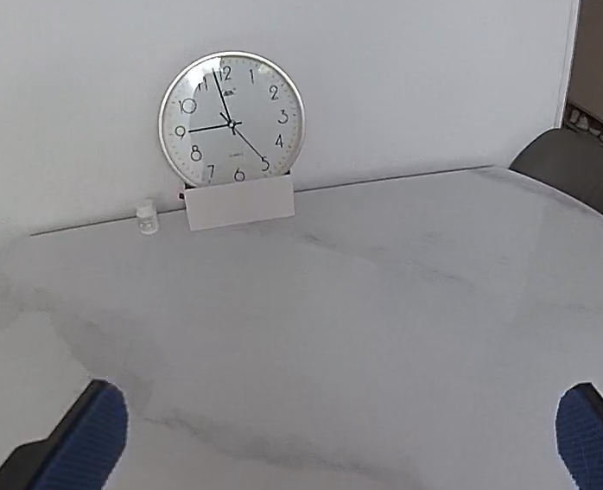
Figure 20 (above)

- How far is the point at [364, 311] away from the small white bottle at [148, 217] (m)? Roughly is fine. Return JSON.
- {"result_m": 0.43}
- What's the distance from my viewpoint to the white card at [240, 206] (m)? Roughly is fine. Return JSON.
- {"result_m": 0.94}
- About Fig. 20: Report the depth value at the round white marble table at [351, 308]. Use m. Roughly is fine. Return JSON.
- {"result_m": 0.76}
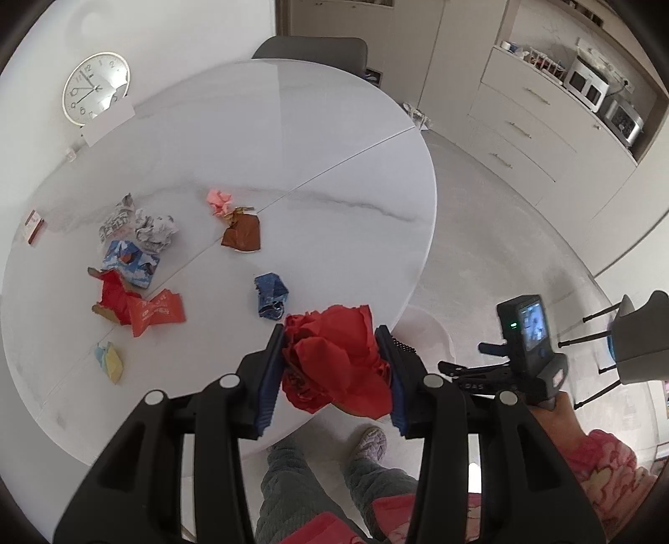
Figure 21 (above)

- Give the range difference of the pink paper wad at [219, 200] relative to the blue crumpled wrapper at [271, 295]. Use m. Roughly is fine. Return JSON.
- {"result_m": 0.07}
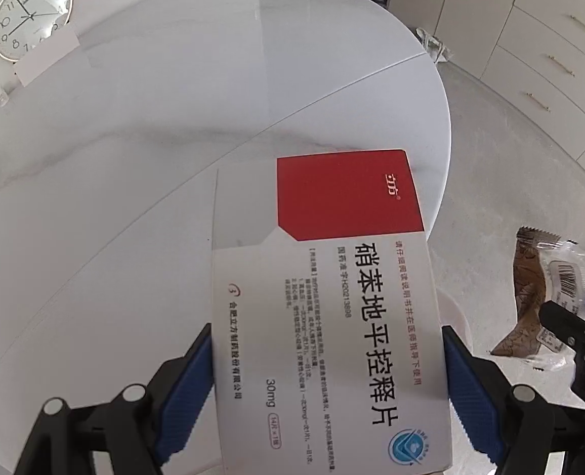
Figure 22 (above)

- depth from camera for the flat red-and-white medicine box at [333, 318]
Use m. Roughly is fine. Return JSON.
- {"result_m": 0.10}
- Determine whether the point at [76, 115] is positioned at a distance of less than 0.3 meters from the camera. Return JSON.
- {"result": false}
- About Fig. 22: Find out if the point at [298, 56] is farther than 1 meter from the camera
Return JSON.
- {"result": false}
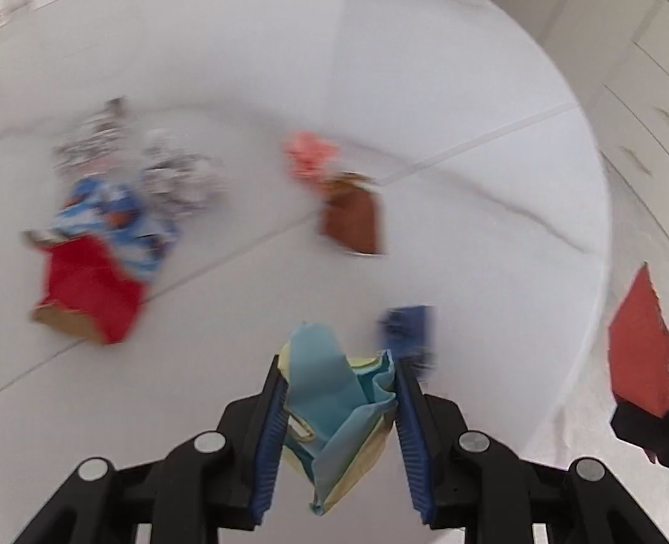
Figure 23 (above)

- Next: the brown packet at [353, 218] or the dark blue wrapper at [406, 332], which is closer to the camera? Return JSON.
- {"result": "dark blue wrapper"}
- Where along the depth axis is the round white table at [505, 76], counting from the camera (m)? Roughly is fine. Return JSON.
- {"result_m": 0.45}
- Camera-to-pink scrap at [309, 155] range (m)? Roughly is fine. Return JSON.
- {"result_m": 0.30}
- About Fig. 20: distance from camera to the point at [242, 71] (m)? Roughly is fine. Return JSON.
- {"result_m": 0.87}
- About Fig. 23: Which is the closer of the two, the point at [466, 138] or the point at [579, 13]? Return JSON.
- {"result": "point at [466, 138]"}
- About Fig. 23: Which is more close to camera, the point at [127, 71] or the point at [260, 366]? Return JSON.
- {"result": "point at [260, 366]"}
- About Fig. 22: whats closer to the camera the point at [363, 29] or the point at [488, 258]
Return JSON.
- {"result": "point at [363, 29]"}
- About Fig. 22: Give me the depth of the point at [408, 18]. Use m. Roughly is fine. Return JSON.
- {"result_m": 1.61}
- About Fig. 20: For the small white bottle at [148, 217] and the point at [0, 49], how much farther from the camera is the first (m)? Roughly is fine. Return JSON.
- {"result_m": 0.17}
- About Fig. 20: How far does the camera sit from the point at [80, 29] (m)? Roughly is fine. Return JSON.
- {"result_m": 0.78}
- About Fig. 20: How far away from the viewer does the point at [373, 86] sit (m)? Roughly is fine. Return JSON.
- {"result_m": 0.96}
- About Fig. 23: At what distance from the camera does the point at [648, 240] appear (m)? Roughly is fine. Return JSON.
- {"result_m": 1.41}
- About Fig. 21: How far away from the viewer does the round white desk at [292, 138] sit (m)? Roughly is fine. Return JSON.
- {"result_m": 0.43}
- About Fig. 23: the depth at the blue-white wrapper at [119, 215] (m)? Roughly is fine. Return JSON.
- {"result_m": 0.23}
